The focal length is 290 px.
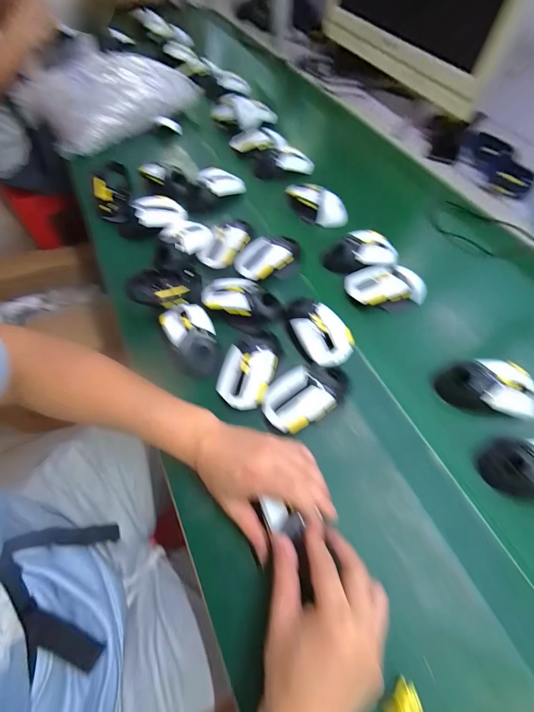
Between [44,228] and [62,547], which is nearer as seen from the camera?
[62,547]

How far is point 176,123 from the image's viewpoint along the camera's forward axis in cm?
71.3

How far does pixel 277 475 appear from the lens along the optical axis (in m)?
0.283

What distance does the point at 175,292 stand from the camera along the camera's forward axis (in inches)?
17.22

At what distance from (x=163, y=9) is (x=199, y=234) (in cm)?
157.3

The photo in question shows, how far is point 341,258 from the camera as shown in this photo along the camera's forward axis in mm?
491

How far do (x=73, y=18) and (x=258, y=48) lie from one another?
1.171 meters

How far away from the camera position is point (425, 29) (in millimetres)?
1009

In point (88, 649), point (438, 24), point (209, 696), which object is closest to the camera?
point (88, 649)

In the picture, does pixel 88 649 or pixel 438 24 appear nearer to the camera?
pixel 88 649

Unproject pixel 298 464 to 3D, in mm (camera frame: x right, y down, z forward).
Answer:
(33, 112, 303)

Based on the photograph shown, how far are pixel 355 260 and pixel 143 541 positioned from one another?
1.811ft

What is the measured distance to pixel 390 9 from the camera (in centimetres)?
88.4

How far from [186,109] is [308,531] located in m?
0.895

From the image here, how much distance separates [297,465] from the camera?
30.1 centimetres

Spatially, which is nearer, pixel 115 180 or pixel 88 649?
pixel 88 649

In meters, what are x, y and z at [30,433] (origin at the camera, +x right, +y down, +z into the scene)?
(-0.849, 0.277, 1.047)

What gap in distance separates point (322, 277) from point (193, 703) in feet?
1.896

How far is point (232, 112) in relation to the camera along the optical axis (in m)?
0.684

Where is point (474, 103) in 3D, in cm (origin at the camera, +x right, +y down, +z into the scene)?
(42.6, -52.0, 60.1)

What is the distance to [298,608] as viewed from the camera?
244 millimetres

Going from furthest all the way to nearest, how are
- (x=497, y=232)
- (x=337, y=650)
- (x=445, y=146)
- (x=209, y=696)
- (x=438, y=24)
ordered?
1. (x=438, y=24)
2. (x=445, y=146)
3. (x=497, y=232)
4. (x=209, y=696)
5. (x=337, y=650)

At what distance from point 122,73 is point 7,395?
83.8 cm
